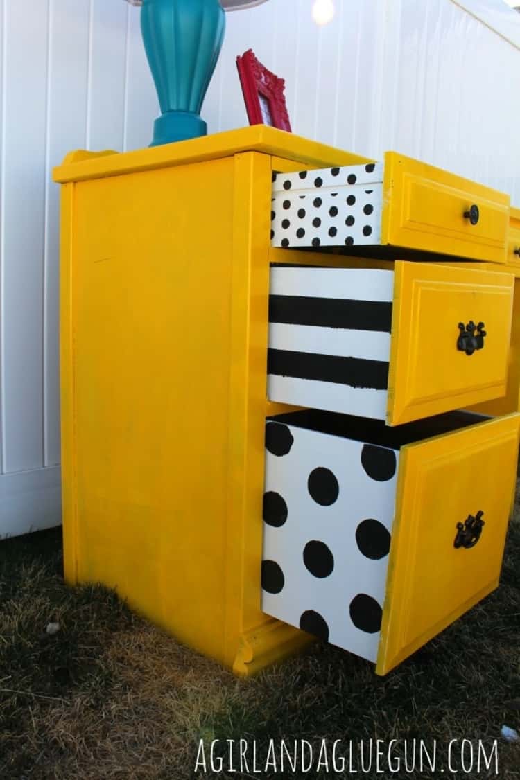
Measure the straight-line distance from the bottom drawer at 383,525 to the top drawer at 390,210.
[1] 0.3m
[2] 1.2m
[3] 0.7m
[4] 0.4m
4
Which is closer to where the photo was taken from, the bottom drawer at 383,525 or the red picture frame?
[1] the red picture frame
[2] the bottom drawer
2
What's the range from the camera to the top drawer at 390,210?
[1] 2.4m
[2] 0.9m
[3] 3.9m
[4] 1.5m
4
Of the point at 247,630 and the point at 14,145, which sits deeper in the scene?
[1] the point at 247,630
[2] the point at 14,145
2
